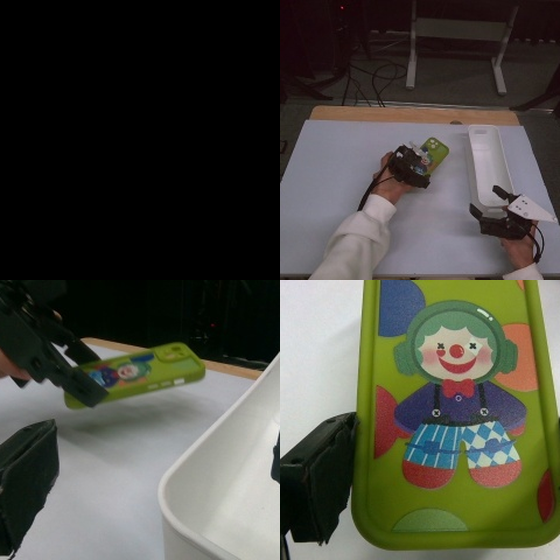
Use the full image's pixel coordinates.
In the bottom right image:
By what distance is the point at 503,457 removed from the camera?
83 mm

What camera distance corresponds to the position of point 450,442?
3.31 inches

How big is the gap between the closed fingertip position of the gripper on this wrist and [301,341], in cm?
15.7

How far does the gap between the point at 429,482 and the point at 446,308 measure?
65mm

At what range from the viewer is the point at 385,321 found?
0.096 metres

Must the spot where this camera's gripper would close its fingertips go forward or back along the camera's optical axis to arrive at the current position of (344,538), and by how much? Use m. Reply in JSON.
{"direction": "forward", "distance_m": 0.034}

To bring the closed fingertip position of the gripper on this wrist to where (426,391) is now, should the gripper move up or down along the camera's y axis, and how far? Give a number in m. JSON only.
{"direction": "up", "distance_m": 0.018}

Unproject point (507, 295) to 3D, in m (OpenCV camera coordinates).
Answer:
(0.035, -0.049, 0.098)

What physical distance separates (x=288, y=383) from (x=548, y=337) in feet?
0.629

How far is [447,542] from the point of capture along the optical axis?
7.7 centimetres

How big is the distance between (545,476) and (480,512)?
0.083ft

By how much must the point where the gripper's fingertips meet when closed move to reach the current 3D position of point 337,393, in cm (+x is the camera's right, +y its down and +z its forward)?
(-7.3, -2.6, 6.9)

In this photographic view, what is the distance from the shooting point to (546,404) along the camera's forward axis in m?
0.086

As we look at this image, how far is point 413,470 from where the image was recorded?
8.3 centimetres

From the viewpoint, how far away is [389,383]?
90 mm

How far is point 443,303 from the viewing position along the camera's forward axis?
98 millimetres

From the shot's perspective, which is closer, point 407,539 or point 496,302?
point 407,539

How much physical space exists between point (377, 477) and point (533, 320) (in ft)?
0.265

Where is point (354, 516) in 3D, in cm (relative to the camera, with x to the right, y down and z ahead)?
(-2.1, 3.0, 8.0)

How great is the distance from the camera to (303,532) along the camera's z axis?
6.5cm

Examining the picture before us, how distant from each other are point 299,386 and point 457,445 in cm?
14.8

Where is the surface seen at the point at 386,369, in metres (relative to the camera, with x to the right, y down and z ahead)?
(-0.012, -0.018, 0.091)

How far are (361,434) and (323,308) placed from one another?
0.558 feet
